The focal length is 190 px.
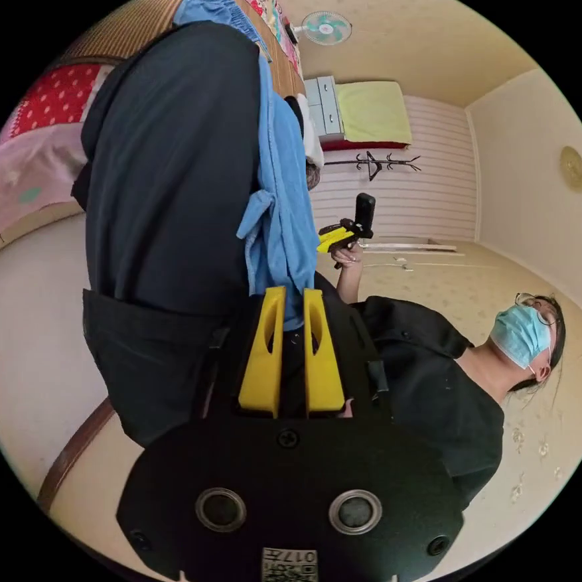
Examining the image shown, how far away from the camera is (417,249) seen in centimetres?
239.6

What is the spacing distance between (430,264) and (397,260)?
0.42 m

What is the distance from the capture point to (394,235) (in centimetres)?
333.8

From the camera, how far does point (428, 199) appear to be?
2.78 meters

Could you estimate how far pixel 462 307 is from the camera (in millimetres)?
998

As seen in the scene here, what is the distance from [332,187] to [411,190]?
1.54m

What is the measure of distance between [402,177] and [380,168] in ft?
1.63

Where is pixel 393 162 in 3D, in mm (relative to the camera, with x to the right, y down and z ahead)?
(1775, -2268, 2532)

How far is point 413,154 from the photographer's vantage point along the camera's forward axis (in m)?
2.46

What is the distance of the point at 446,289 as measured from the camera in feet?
4.22

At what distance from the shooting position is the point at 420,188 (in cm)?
273.1

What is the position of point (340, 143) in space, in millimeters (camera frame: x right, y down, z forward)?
(831, -2577, 2600)

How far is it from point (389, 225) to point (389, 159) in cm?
128.1

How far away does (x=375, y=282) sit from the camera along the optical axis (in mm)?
1644

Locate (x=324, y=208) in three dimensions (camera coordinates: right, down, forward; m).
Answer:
(0.663, -1.681, 3.534)

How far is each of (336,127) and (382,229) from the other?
211.5 cm

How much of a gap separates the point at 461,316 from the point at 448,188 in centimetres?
335.3

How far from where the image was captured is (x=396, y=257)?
218.1 cm
